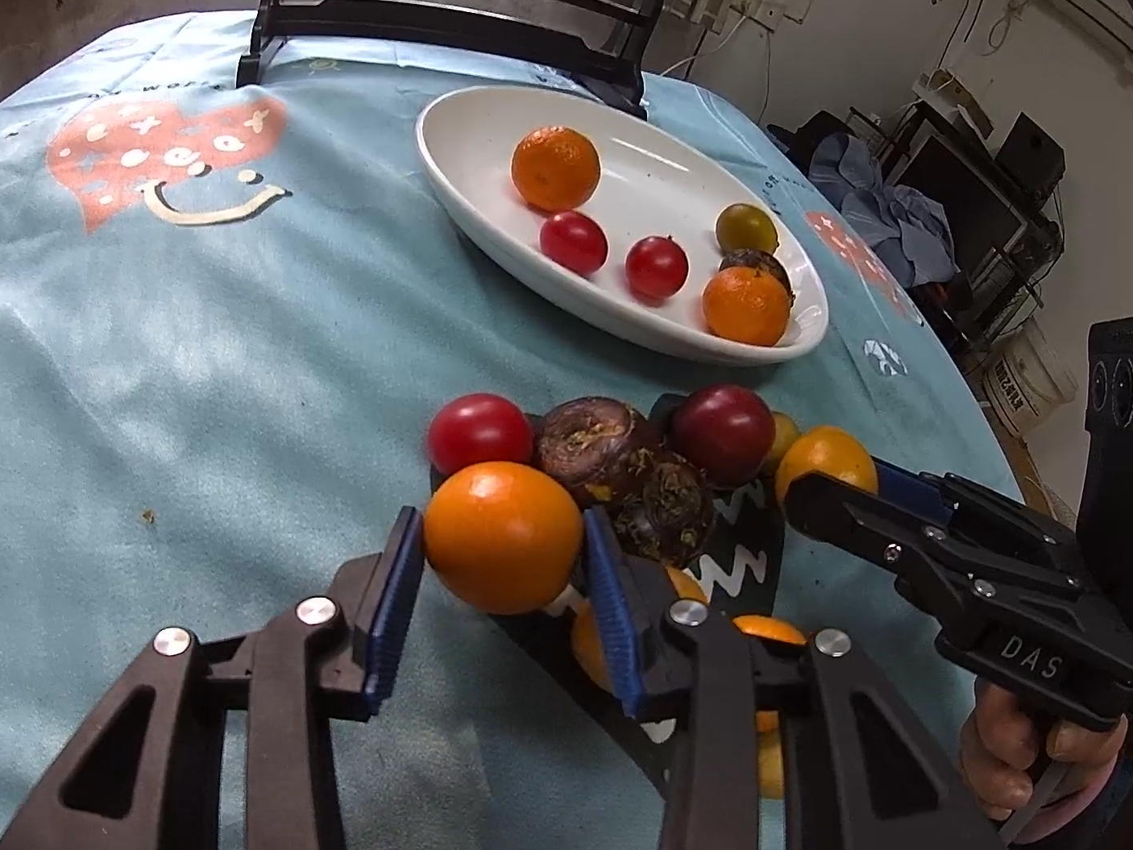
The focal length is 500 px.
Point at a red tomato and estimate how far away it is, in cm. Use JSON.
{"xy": [480, 433], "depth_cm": 13.9}
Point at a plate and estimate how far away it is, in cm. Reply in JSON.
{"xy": [661, 178], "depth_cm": 33.6}
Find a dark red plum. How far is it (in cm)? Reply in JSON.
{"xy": [723, 429], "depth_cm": 15.7}
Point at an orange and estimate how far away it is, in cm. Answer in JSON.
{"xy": [500, 538], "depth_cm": 10.5}
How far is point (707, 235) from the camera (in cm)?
29.9
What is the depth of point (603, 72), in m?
0.41
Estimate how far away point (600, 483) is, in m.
0.13
